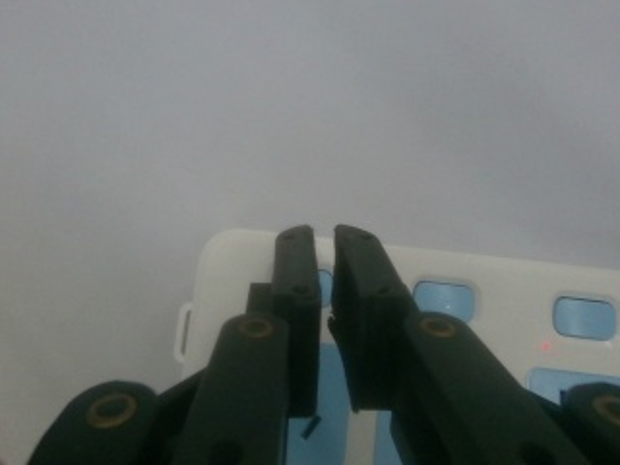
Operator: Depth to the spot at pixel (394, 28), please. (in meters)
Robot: Close to 0.174 meters.
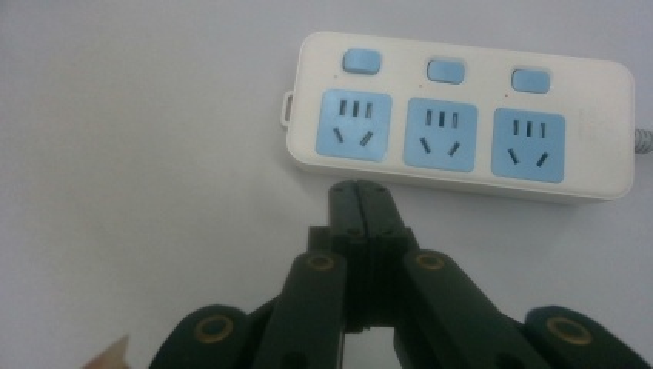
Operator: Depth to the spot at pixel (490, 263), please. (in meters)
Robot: Close to 0.181 meters.
